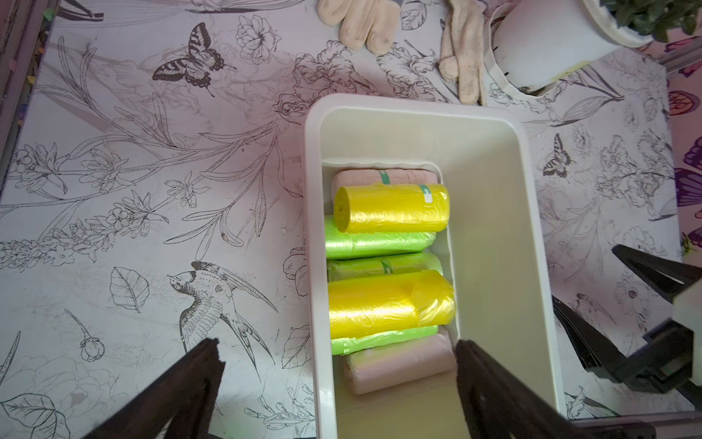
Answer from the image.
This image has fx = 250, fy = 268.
If a wipe transition reveals the image starting from the right edge, is the gripper revealed before or after the pink roll seen at (378, 368)?
Answer:
after
Reading the photo row by row from the bottom, which of the pink roll seen at (378, 368) or the yellow roll seen at (376, 207) would you reach first?
Answer:
the pink roll
